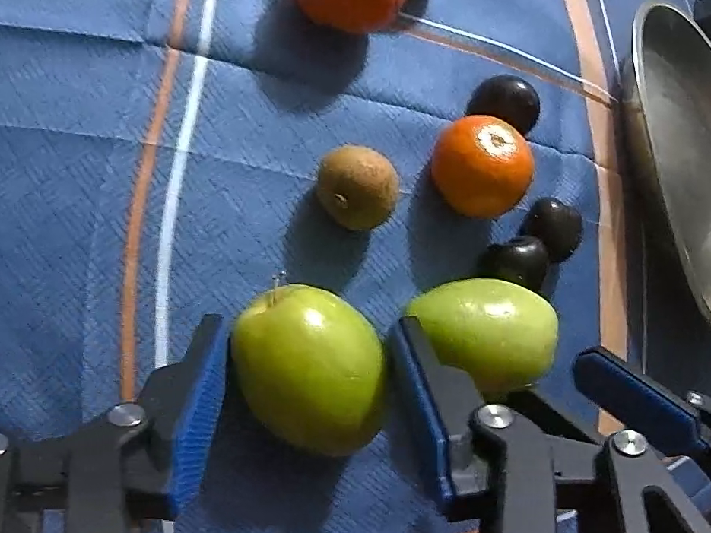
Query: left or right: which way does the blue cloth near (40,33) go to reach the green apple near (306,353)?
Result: right
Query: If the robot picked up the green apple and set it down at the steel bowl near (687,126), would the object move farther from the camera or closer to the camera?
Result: farther
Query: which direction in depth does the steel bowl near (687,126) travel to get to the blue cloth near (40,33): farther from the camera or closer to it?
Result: closer
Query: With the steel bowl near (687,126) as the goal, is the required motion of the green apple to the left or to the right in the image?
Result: right
